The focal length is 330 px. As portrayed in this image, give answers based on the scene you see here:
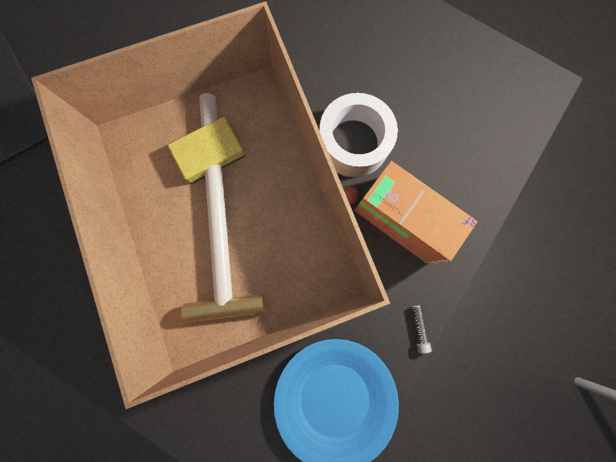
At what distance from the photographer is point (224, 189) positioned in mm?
496

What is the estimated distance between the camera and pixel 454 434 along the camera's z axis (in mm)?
1072

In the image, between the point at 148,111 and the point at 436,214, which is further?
the point at 148,111

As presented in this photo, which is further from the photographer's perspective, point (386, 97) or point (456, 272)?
point (386, 97)

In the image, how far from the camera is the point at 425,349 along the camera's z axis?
45.0 centimetres

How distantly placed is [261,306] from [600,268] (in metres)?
1.314

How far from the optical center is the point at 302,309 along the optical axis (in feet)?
1.544

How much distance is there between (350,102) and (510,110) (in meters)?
0.268

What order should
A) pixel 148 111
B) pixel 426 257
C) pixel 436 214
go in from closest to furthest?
1. pixel 436 214
2. pixel 426 257
3. pixel 148 111

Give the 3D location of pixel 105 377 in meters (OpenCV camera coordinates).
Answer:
(-0.284, 0.205, 0.456)

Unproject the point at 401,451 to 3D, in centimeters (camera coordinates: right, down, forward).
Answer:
(30.5, 71.9, 106.3)

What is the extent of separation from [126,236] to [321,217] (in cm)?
28.3

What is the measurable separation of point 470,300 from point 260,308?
0.947 m

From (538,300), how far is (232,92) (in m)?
1.207

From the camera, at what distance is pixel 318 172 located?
47.2 cm

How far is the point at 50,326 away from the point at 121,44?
0.450 metres

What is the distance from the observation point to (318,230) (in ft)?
1.601

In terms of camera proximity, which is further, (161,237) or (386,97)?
(386,97)

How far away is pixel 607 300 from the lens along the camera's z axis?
1143 mm

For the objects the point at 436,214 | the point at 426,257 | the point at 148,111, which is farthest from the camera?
the point at 148,111

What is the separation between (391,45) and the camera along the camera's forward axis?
0.538m

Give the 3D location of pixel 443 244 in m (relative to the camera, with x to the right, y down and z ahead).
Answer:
(0.171, 0.017, 0.412)

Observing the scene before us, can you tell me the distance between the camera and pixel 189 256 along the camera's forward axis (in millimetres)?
480
